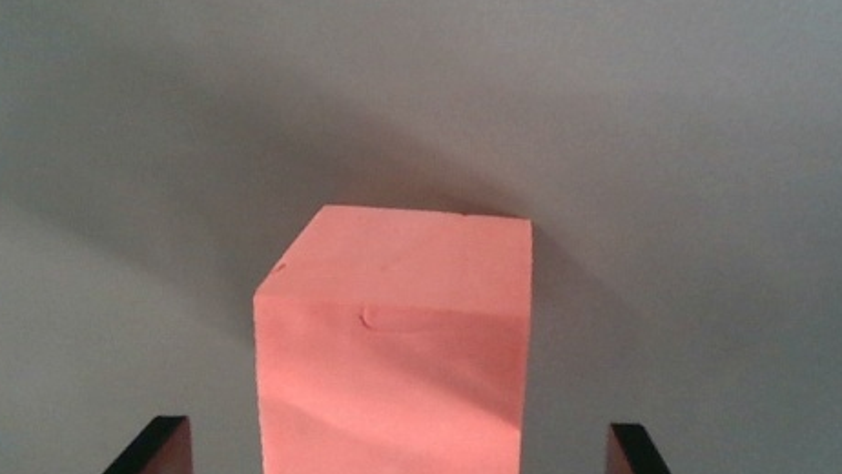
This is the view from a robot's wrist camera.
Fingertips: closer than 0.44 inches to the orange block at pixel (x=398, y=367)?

No

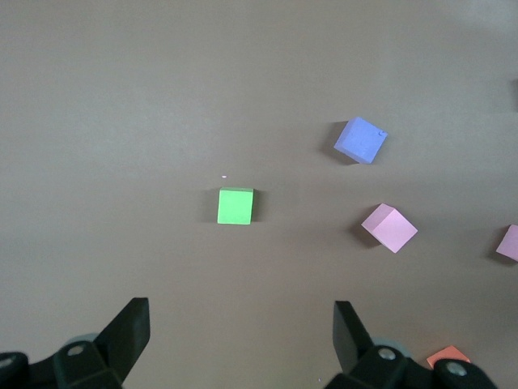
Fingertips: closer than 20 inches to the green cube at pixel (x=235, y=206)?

Yes

